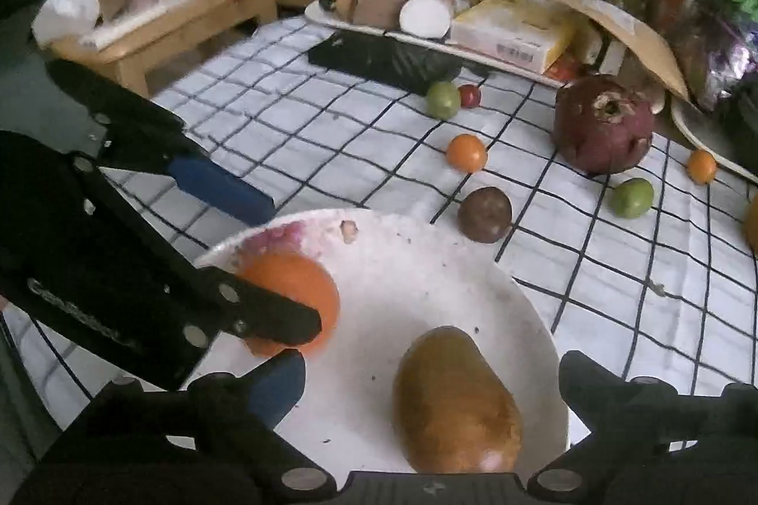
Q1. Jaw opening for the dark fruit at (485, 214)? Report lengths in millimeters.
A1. Measured across, the dark fruit at (485, 214) comes to 33 millimetres.

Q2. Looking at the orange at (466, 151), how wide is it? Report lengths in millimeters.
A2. The orange at (466, 151) has a width of 29 millimetres.

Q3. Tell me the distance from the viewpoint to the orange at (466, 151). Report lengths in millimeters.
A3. The orange at (466, 151) appears at a camera distance of 293 millimetres.

